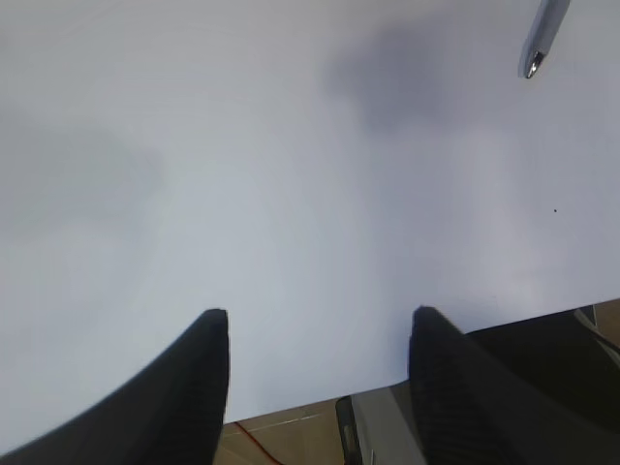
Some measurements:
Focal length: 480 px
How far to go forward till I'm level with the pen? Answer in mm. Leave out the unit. 234
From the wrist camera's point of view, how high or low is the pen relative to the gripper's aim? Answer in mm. up 74
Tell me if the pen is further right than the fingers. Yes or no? Yes.
